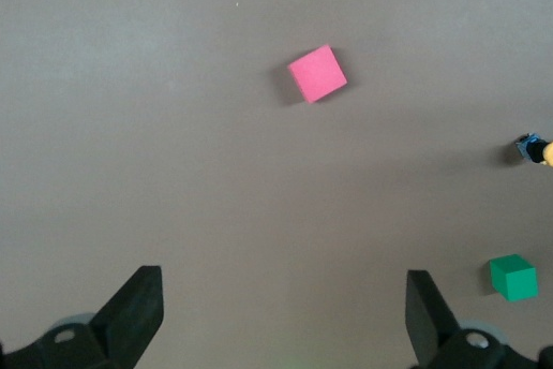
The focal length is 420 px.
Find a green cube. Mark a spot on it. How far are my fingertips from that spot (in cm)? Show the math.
Where the fingertips would meet: pixel (284, 292), depth ≈ 16.4 cm
Green cube: pixel (513, 275), depth ≈ 64.4 cm
Forward = object depth − fingertip depth = 64.4 − 16.4 = 48.0 cm
Right of the fingertips ≈ 32.7 cm
Down from the fingertips ≈ 15.6 cm
Straight-line distance = √(forward² + right² + down²) = √(48.0² + 32.7² + 15.6²) = 60.1 cm
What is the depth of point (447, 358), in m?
0.097
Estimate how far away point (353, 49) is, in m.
0.620
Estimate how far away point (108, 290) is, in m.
0.642
